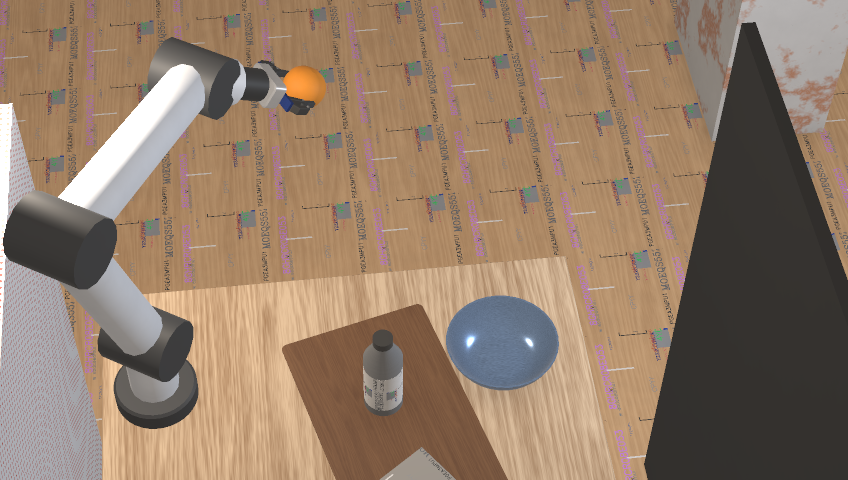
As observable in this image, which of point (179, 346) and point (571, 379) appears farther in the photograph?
point (571, 379)

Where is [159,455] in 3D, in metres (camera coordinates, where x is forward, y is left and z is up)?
(2.426, 0.389, -0.317)

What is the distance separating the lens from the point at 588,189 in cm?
369.2

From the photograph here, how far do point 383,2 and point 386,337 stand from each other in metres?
1.849

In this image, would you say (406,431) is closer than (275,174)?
Yes

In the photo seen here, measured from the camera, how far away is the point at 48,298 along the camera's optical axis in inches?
96.29

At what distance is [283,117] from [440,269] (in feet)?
4.153

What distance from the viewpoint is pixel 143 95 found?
3858 millimetres

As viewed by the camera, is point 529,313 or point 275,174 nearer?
point 529,313

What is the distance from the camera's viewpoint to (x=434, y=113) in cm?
383.3

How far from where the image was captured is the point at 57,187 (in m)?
3.678

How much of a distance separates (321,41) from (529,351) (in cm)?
162.8

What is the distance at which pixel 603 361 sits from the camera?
11.152ft

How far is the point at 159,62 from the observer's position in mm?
2394

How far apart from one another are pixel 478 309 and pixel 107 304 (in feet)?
2.093

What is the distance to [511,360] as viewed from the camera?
253.5cm

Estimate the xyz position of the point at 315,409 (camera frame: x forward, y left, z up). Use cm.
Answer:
(247.8, 16.3, -25.5)
